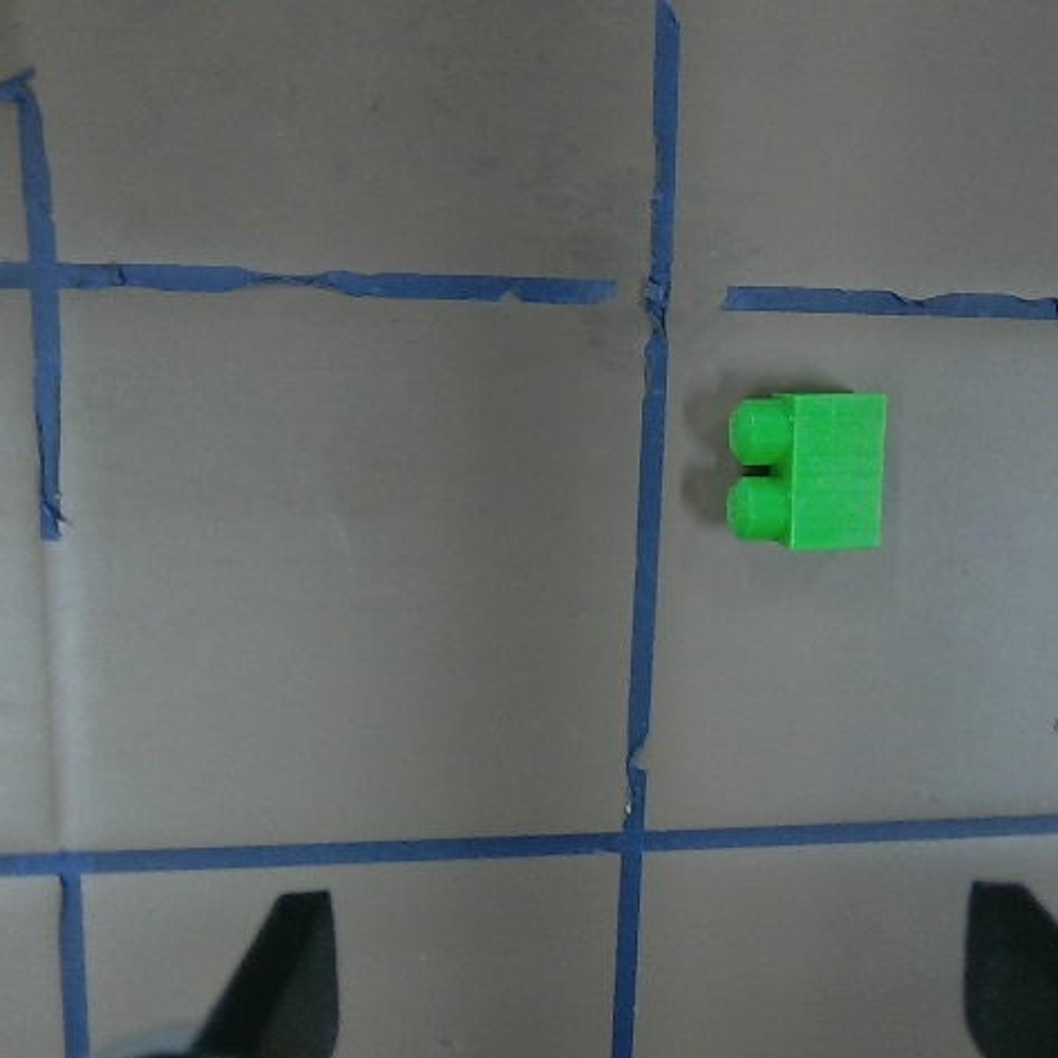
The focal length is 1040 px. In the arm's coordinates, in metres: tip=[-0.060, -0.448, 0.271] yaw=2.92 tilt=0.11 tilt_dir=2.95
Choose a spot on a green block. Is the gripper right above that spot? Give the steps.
Green block: pixel (815, 502)
Where the gripper would land: (523, 604)
Error right in the picture ≈ 0.115 m
Error up in the picture ≈ 0.042 m
Picture right, in the arm's axes = (cos(yaw), sin(yaw)) = (cos(2.92), sin(2.92)) = (-0.976, 0.220)
Picture up, in the arm's axes = (-sin(yaw), cos(yaw)) = (-0.220, -0.976)
Move = error right × picture right + error up × picture up = 0.115 × (-0.976, 0.220) + 0.042 × (-0.220, -0.976) = (-0.121, -0.016) m
New position = tip + move = (-0.060, -0.448) + (-0.121, -0.016) = (-0.181, -0.464) m
Length of the move = √((-0.121)² + (-0.016)²) = 0.122 m
Lined up (within 0.02 m)? 0.122 ≥ 0.02, so no
